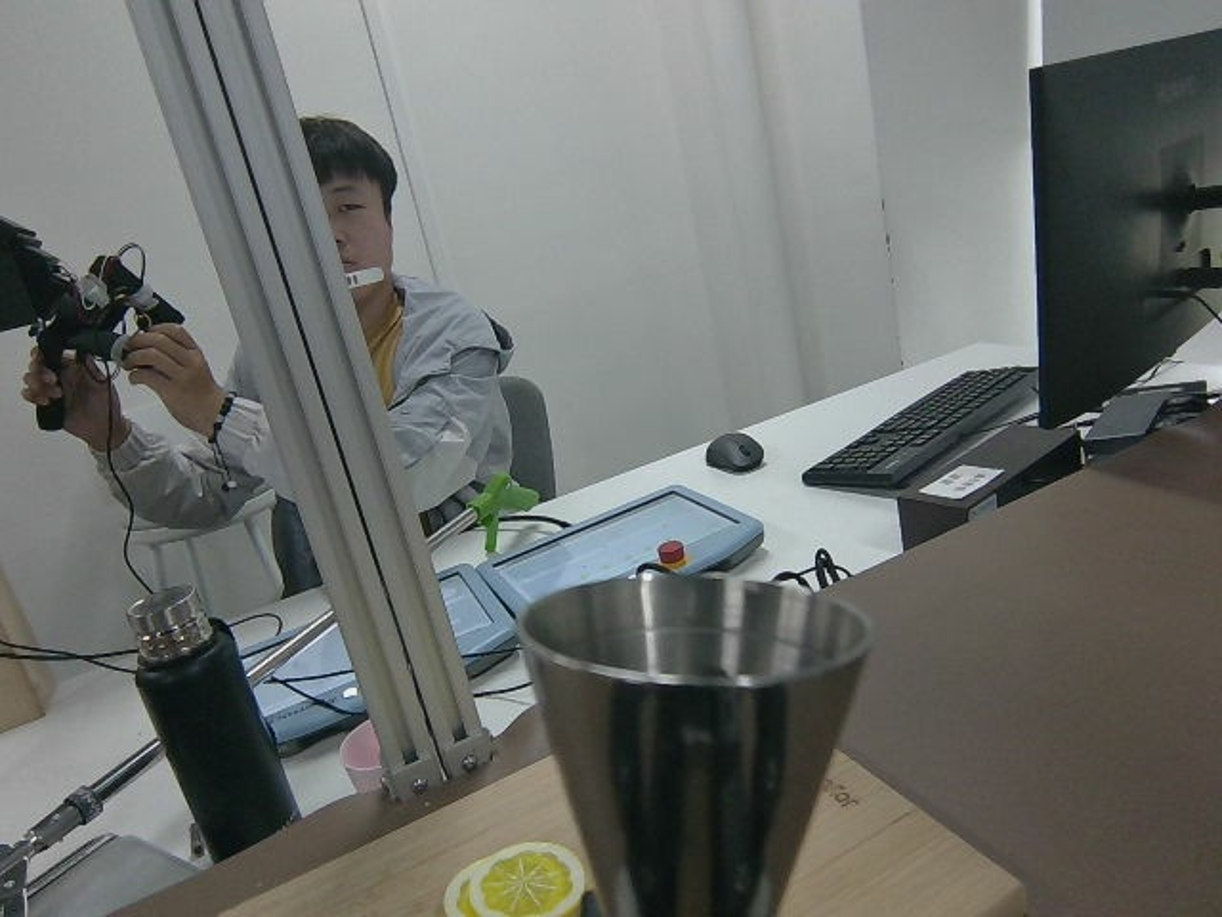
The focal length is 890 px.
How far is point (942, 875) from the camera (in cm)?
39.6
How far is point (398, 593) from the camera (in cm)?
52.5
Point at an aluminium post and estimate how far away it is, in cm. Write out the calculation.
Pixel: (304, 400)
Opposite edges: (261, 401), (370, 366)
Size in the image = sqrt((370 - 261)**2 + (401 - 366)**2) = 114 px
Real size ~ 6.0 cm
Depth = focal length * real size / size in the image = 890 * 6.0 / 114 = 46.8 cm
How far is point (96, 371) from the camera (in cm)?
111.2
